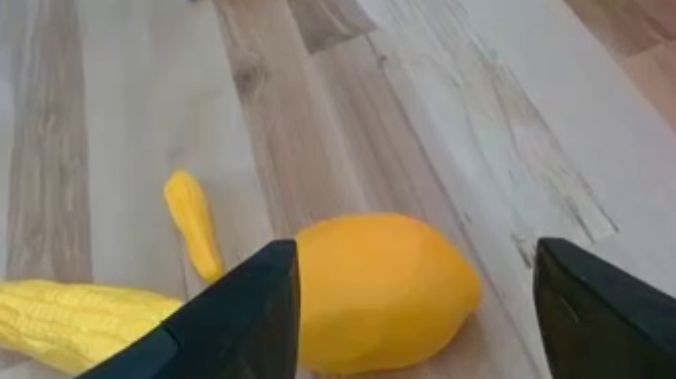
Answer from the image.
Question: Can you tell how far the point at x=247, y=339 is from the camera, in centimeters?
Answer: 7.4 cm

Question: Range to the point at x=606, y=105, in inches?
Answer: 11.2 in

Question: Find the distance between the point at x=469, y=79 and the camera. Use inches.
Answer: 12.4 in

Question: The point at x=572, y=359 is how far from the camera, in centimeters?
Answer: 9.0 cm

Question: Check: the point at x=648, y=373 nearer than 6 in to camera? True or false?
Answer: True

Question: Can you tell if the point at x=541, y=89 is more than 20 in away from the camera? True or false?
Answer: False

